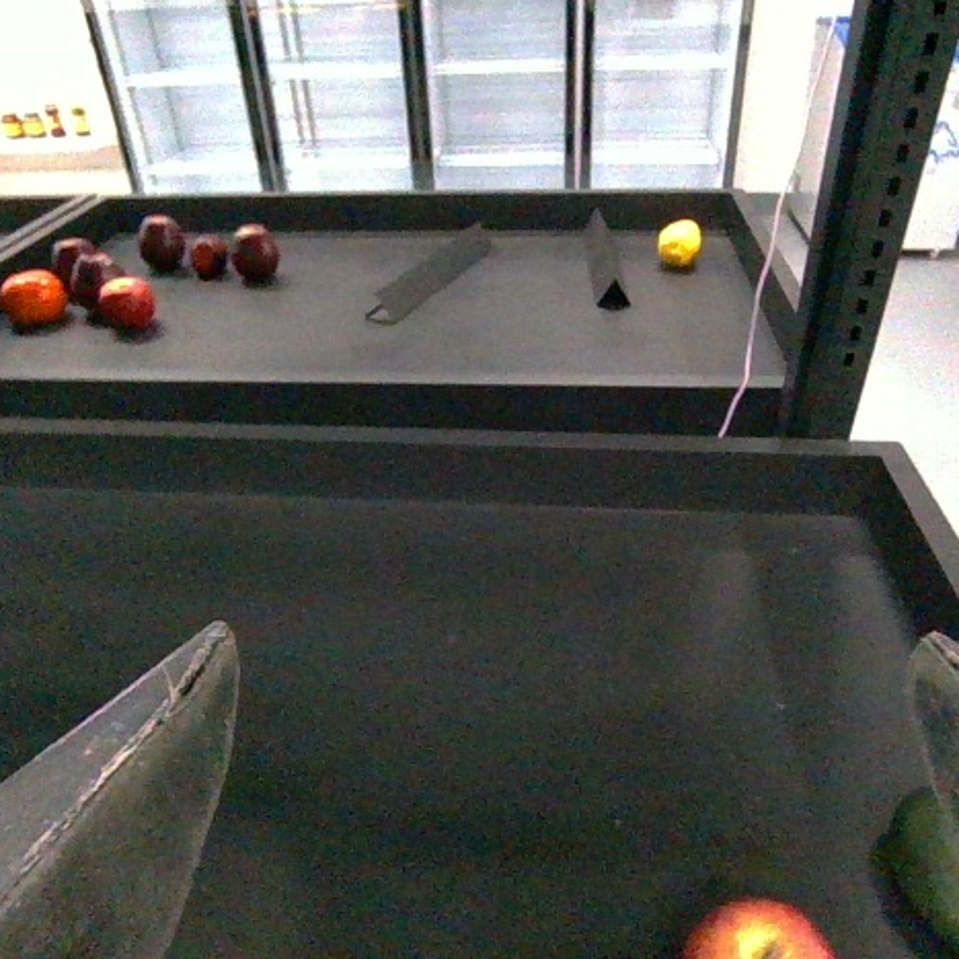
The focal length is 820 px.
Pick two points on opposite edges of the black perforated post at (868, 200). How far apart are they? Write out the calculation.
Physical size ≈ 7.2 cm
Endpoints: (823, 187), (910, 212)
Apparent size = √((910 - 823)² + (212 - 187)²) = 91 px
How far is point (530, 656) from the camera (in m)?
0.638
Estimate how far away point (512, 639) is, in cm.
65.3
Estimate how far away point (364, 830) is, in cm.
51.4
